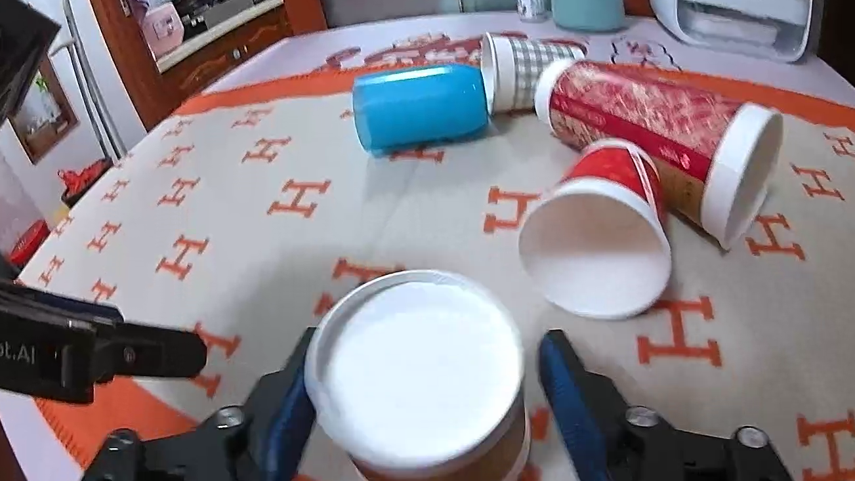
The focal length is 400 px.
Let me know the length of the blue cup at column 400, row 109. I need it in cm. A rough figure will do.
roughly 10 centimetres
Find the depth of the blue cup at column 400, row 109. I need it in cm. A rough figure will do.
roughly 30 centimetres
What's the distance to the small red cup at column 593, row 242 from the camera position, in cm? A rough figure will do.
roughly 18 centimetres
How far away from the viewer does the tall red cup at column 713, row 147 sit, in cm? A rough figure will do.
roughly 17 centimetres
